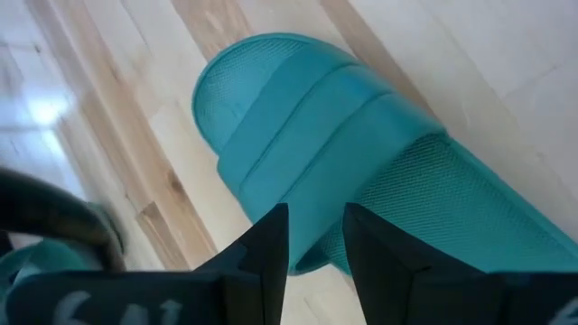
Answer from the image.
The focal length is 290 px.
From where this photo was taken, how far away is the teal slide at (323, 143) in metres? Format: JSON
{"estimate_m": 0.127}
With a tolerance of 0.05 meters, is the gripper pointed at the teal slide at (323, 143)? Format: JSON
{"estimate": true}
